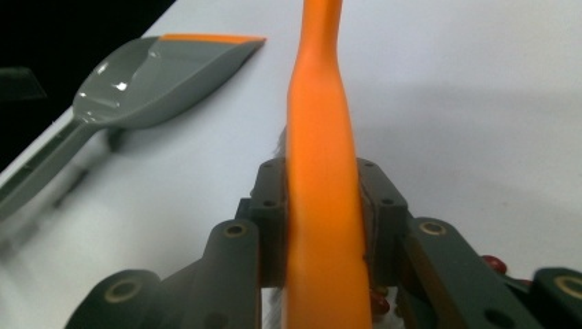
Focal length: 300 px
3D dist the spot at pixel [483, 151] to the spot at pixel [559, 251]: 48mm
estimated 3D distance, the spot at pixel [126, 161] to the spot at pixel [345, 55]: 199mm
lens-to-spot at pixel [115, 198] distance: 233mm
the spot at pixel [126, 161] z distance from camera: 255mm
